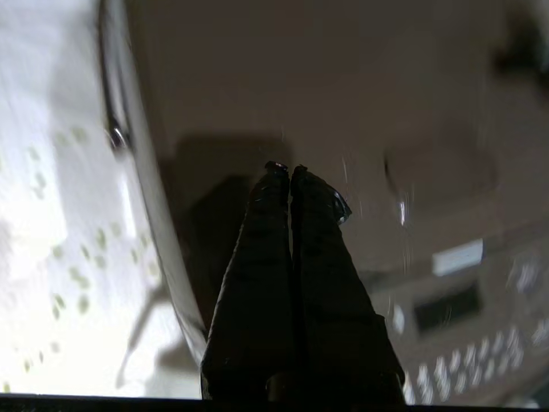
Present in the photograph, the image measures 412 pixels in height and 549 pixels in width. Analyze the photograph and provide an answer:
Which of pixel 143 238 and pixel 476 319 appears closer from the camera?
pixel 476 319

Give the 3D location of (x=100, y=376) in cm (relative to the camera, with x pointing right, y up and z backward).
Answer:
(-15.7, -15.5, -32.2)

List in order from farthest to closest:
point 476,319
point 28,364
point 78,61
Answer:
point 78,61 > point 28,364 > point 476,319

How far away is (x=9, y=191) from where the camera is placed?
0.348m

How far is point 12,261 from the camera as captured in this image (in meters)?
0.330

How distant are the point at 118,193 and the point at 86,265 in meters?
0.079

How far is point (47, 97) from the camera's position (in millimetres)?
385

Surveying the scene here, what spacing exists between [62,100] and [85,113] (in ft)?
0.091

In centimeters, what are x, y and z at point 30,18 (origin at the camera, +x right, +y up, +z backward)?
(-26.1, 20.2, -38.2)

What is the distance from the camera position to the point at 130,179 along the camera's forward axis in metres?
0.386

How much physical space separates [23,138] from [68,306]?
182 mm

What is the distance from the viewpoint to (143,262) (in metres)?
0.365

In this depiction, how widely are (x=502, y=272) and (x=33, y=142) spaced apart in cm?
42.4

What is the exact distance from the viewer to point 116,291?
349mm

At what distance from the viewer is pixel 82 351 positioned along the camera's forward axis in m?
0.324

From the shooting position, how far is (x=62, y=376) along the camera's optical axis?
1.027 feet

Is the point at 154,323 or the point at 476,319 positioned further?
the point at 154,323

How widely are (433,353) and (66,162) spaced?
14.47 inches

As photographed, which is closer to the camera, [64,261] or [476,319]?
[476,319]

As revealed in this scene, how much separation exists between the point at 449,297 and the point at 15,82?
45.1 cm

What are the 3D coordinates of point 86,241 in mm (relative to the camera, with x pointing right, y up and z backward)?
(-186, -35, -355)

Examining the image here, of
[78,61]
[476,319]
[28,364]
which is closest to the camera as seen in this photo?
[476,319]

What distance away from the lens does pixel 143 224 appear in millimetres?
377
